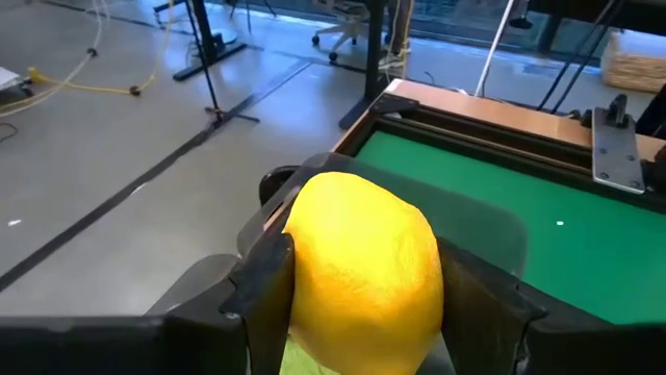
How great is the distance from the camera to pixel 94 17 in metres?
3.38

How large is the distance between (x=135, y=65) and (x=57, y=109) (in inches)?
27.11

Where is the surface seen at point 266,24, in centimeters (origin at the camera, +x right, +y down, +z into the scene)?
(-66.6, -160.7, 323.0)

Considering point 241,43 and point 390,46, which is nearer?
point 390,46

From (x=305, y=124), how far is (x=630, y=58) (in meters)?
2.12

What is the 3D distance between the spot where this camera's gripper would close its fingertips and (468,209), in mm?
198

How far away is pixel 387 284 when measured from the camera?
82 mm

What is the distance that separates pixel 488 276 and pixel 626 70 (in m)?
2.93

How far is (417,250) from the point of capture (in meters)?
0.09

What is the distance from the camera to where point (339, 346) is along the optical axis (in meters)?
0.09

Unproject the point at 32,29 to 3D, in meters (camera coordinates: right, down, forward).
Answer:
(-2.811, -1.497, 3.097)

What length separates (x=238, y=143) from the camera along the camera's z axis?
1.90 metres

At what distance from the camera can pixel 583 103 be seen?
2.14m

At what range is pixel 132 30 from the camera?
312.7 cm

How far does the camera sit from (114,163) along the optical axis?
1779 mm

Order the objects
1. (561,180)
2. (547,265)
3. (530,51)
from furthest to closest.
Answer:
(530,51)
(561,180)
(547,265)

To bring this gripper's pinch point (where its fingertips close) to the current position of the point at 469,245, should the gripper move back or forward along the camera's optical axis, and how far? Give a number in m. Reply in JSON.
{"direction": "forward", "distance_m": 0.167}

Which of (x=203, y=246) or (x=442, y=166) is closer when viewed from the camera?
(x=442, y=166)

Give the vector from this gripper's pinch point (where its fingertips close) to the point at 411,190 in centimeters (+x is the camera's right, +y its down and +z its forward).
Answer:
(5.7, -2.0, 18.8)

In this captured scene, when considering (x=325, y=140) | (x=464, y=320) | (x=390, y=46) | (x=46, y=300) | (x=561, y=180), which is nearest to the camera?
(x=464, y=320)

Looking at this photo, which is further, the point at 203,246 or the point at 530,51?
the point at 530,51

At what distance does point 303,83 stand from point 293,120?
0.47 meters

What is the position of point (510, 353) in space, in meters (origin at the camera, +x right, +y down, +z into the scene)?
(0.033, 0.031, 0.063)

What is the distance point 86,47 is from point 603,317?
3.75 metres

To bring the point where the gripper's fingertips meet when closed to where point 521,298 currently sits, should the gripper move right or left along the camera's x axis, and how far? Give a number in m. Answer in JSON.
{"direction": "right", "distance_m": 0.026}

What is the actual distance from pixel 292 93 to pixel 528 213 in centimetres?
211.8

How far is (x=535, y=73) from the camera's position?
248.5 cm
